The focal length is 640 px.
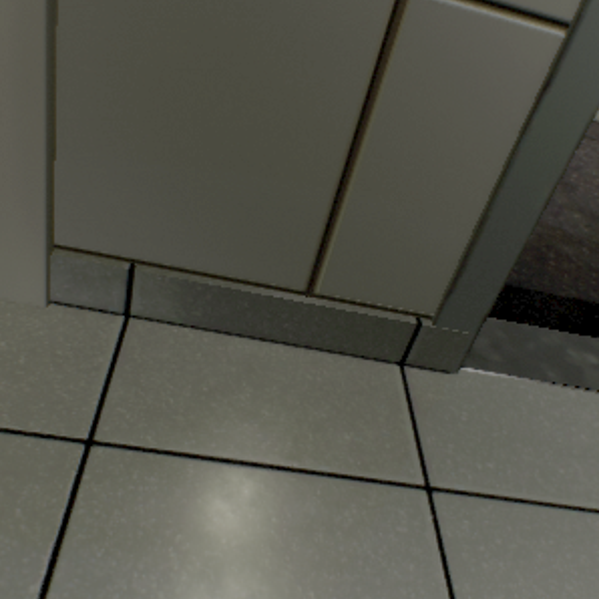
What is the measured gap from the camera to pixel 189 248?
1.06 meters

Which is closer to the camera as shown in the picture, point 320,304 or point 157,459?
point 157,459

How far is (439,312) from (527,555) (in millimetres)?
419

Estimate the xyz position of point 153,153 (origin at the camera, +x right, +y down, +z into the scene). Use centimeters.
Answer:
(-21, -21, 96)

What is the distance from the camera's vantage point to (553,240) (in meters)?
1.82

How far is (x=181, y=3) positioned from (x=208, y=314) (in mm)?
487

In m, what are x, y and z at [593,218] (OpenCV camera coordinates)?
(0.94, -0.26, 2.04)

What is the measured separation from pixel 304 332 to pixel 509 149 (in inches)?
17.8

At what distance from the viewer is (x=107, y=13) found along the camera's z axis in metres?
0.85

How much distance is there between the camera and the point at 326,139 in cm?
95

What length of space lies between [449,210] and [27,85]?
24.9 inches

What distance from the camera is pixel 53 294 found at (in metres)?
1.09

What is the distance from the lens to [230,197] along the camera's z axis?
1006 mm

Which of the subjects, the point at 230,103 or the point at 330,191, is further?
the point at 330,191

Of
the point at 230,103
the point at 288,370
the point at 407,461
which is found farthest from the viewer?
the point at 288,370

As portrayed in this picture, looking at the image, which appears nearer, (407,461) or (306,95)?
(306,95)

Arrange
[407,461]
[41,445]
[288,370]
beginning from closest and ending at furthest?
[41,445] → [407,461] → [288,370]

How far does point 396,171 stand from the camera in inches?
38.8

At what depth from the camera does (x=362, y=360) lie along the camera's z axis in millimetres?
1176

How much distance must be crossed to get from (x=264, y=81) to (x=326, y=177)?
0.56 feet

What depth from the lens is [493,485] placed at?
3.29 feet

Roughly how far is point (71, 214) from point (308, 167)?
38 centimetres

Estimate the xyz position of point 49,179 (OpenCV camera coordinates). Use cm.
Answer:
(-36, -17, 96)
